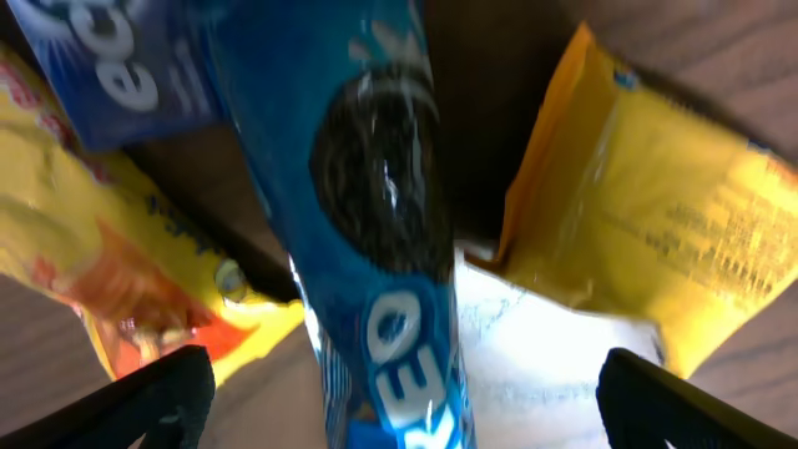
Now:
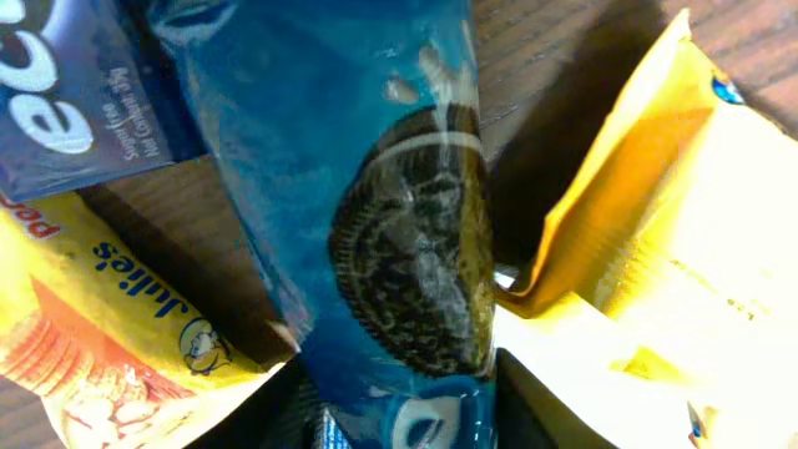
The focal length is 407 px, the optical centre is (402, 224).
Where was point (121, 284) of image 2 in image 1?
[167, 227]
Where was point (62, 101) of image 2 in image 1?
[137, 64]
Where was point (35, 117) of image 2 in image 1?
[115, 80]
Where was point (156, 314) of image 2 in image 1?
[195, 253]
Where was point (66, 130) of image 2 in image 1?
[138, 90]
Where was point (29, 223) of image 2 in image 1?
[95, 174]
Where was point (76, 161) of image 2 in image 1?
[142, 116]
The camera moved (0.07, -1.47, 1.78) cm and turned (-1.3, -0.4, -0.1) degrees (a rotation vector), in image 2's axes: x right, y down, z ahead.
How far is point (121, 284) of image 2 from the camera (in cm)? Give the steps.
In image 1: (167, 227)
Lens distortion: small
Without the rotation = (167, 227) rotated by (1.3, 0.4, 0.1) degrees = (171, 217)
Parallax in y = 217 - 284 = -67 px
Pixels from centre = 217 - 224 = -7 px
Depth = (focal length * move down - pixels from centre * move ahead) / parallax = (407 * (-1.47) - (-7) * 1.78) / (-67) = (-598.29 - (-12.46)) / (-67) = -585.83 / (-67) = 8.7 cm
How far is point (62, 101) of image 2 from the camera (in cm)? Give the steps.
In image 1: (137, 64)
Lens distortion: small
Without the rotation = (137, 64) rotated by (1.3, 0.4, 0.1) degrees = (139, 54)
Parallax in x = 139 - 62 = 77 px
Pixels from centre = 139 - 402 = -263 px
Depth = (focal length * move right - pixels from centre * move ahead) / parallax = (407 * 0.07 - (-263) * 1.78) / 77 = (28.49 - (-468.14)) / 77 = 496.63 / 77 = 6.4 cm
